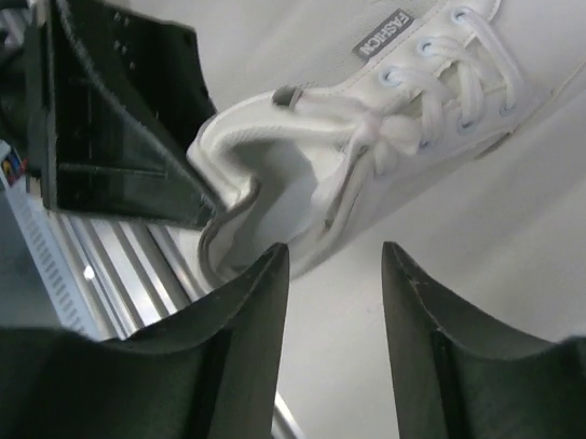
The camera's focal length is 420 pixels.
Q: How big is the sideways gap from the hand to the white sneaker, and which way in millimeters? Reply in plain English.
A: Close to 54 mm right.
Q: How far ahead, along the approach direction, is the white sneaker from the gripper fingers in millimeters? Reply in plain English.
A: Close to 61 mm.
